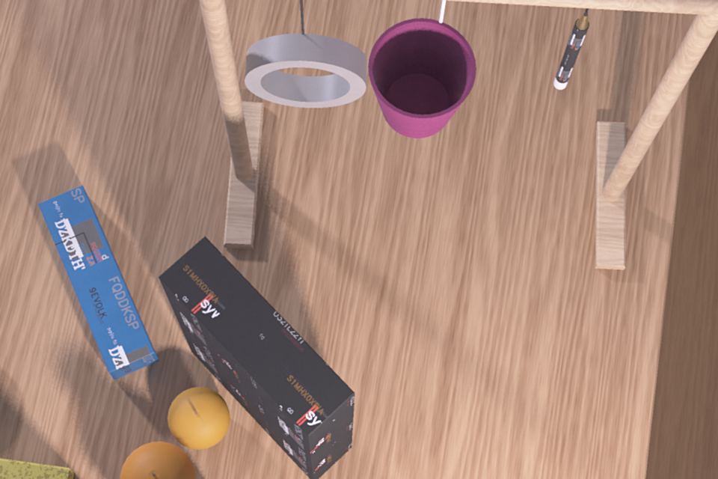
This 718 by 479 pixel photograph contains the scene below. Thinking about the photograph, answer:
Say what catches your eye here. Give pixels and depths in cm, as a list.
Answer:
- box [98, 283]: 148.9 cm

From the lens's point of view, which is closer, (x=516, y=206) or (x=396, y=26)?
(x=396, y=26)

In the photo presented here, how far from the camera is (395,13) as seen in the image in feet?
5.317

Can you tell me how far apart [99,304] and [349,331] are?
0.834ft

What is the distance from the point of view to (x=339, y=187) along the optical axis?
156.3 cm

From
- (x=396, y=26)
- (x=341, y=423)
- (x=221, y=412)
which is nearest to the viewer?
(x=396, y=26)

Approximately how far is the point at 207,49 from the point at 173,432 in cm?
42.4

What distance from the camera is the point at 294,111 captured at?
158.7 centimetres

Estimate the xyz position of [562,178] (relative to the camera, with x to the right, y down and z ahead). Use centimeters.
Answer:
(21.5, -6.4, 156.9)

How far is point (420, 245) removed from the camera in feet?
5.073

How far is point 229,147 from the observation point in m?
1.463

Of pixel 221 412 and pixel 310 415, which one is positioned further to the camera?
pixel 221 412

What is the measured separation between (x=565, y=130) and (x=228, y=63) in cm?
46.4

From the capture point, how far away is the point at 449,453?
1.485m

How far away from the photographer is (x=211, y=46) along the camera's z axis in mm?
1226

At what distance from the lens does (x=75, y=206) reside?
151.2 centimetres

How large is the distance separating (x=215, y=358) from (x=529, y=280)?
14.40 inches

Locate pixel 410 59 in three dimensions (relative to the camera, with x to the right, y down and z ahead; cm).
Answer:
(4.2, -14.8, 122.3)
